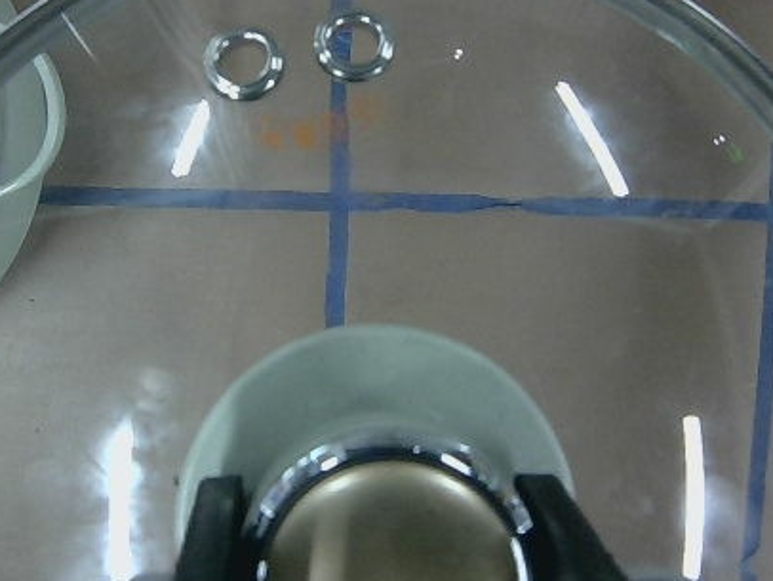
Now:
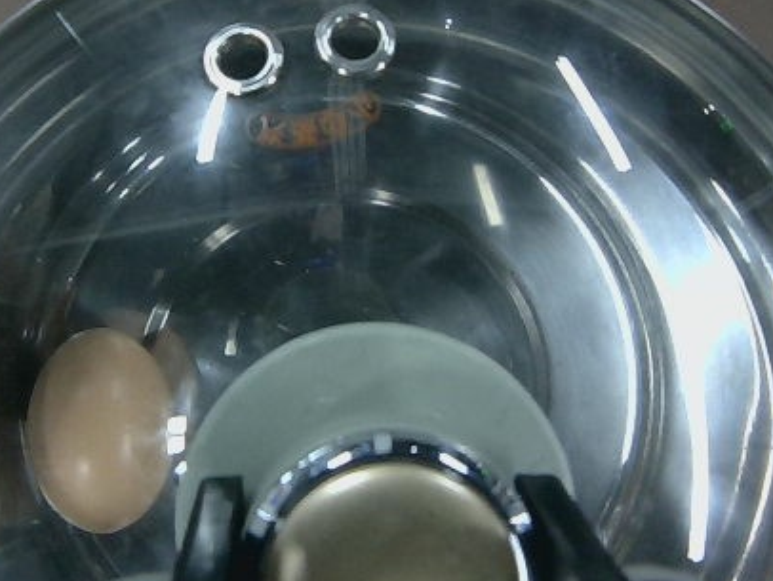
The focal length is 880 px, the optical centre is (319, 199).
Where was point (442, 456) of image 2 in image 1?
moved
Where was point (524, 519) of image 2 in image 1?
moved
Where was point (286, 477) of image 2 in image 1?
moved
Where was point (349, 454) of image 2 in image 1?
moved
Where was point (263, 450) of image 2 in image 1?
moved
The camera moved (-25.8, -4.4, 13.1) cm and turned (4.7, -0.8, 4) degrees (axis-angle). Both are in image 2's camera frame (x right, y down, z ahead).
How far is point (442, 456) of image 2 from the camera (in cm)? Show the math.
In image 1: it moved, so can't triangulate
Depth ≈ 13.8 cm
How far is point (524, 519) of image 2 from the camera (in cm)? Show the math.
In image 1: it moved, so can't triangulate
Depth ≈ 13.5 cm
